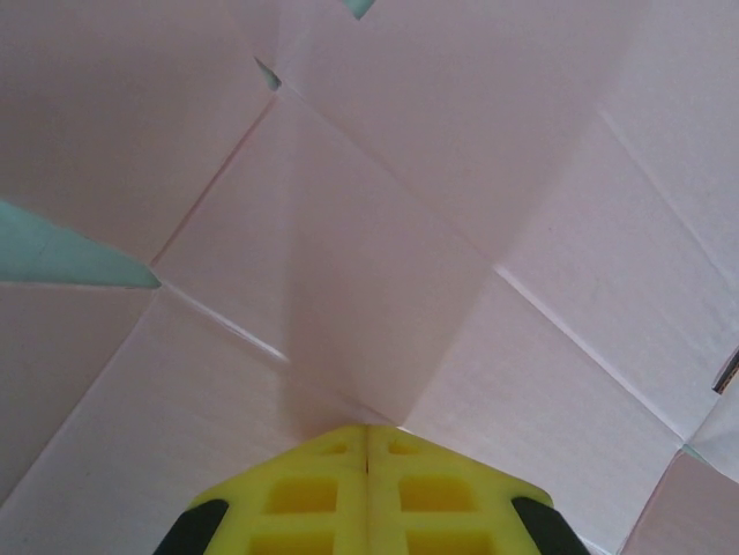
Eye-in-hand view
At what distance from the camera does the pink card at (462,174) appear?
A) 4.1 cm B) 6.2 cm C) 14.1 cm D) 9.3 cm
D
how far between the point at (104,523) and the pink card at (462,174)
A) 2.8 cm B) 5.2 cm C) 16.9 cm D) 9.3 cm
D
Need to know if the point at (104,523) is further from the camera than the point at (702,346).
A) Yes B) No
B
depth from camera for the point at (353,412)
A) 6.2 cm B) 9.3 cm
B
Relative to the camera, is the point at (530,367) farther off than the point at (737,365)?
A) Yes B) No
B
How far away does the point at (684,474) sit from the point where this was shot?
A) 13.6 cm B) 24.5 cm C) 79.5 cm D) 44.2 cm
A
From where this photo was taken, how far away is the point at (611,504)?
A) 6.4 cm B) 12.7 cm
B
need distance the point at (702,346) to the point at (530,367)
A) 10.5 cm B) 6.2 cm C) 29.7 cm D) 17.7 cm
B
